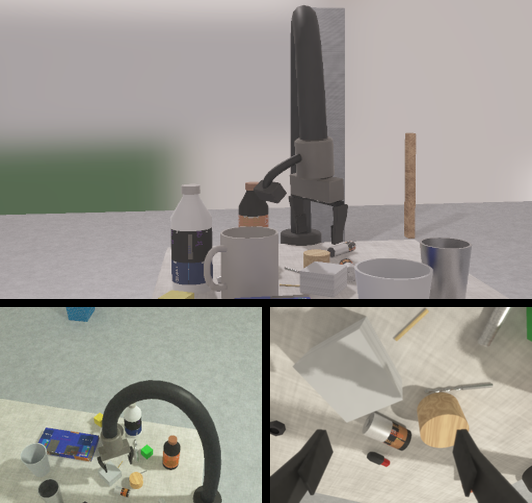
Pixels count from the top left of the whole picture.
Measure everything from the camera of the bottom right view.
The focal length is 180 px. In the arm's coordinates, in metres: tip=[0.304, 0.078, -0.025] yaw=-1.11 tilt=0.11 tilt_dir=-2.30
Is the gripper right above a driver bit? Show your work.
Driver bit: at (411, 324)
Where the gripper would land: (392, 401)
Offset right in the image ≈ 0.017 m
Offset up in the image ≈ 0.051 m
Image right, in the arm's axes = (cos(yaw), sin(yaw)) = (cos(-1.11), sin(-1.11)) = (0.445, -0.896)
Image up, in the arm's axes = (-sin(yaw), cos(yaw)) = (0.896, 0.445)
Move = offset right × image right + offset up × image up = 0.017 × (0.445, -0.896) + 0.051 × (0.896, 0.445) = (0.053, 0.007) m
Target = tip + move = (0.304, 0.078) + (0.053, 0.007) = (0.357, 0.085) m
Length of the move = √(0.053² + 0.007²) = 0.053 m
Lined up (within 0.02 m)? 0.053 ≥ 0.02, so no
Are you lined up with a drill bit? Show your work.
Drill bit: at (461, 388)
Where the gripper would land: (392, 401)
Offset right in the image ≈ 0.068 m
Offset up in the image ≈ -0.010 m, ignoring height (the point only appears above the landing spot because of the viewpoint)
Image right, in the arm's axes = (cos(yaw), sin(yaw)) = (cos(-1.11), sin(-1.11)) = (0.445, -0.896)
Image up, in the arm's axes = (-sin(yaw), cos(yaw)) = (0.896, 0.445)
Move = offset right × image right + offset up × image up = 0.068 × (0.445, -0.896) + (-0.010) × (0.896, 0.445) = (0.021, -0.065) m
Target = tip + move = (0.304, 0.078) + (0.021, -0.065) = (0.325, 0.013) m
Length of the move = √(0.021² + (-0.065)²) = 0.068 m
Lined up (within 0.02 m)? 0.068 ≥ 0.02, so no
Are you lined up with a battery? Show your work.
Battery: at (386, 432)
Where the gripper would land: (392, 401)
Offset right in the image ≈ -0.010 m
Offset up in the image ≈ -0.049 m
Image right, in the arm's axes = (cos(yaw), sin(yaw)) = (cos(-1.11), sin(-1.11)) = (0.445, -0.896)
Image up, in the arm's axes = (-sin(yaw), cos(yaw)) = (0.896, 0.445)
Move = offset right × image right + offset up × image up = -0.010 × (0.445, -0.896) + (-0.049) × (0.896, 0.445) = (-0.048, -0.013) m
Target = tip + move = (0.304, 0.078) + (-0.048, -0.013) = (0.256, 0.065) m
Length of the move = √((-0.048)² + (-0.013)²) = 0.050 m
Lined up (within 0.02 m)? 0.050 ≥ 0.02, so no
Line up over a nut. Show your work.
Nut: at (278, 425)
Where the gripper would land: (392, 401)
Offset right in the image ≈ -0.134 m
Offset up in the image ≈ -0.051 m
Image right, in the arm's axes = (cos(yaw), sin(yaw)) = (cos(-1.11), sin(-1.11)) = (0.445, -0.896)
Image up, in the arm's axes = (-sin(yaw), cos(yaw)) = (0.896, 0.445)
Move = offset right × image right + offset up × image up = -0.134 × (0.445, -0.896) + (-0.051) × (0.896, 0.445) = (-0.105, 0.097) m
Target = tip + move = (0.304, 0.078) + (-0.105, 0.097) = (0.199, 0.175) m
Length of the move = √((-0.105)² + 0.097²) = 0.143 m
Lined up before the move (within 0.02 m)? 0.143 ≥ 0.02, so no
